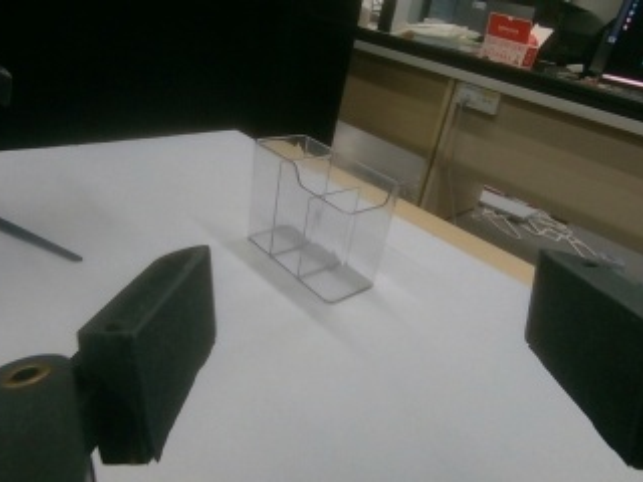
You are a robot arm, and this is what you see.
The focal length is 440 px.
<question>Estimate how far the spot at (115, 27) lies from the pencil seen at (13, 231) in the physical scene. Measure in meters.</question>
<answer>About 0.750 m</answer>
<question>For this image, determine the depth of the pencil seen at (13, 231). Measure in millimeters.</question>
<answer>About 381 mm</answer>
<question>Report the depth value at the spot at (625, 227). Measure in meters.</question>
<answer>About 1.442 m</answer>
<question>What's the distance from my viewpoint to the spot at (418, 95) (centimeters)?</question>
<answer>About 183.1 cm</answer>
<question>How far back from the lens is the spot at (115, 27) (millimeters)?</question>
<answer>About 949 mm</answer>
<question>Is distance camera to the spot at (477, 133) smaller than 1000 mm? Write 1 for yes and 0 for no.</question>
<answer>0</answer>
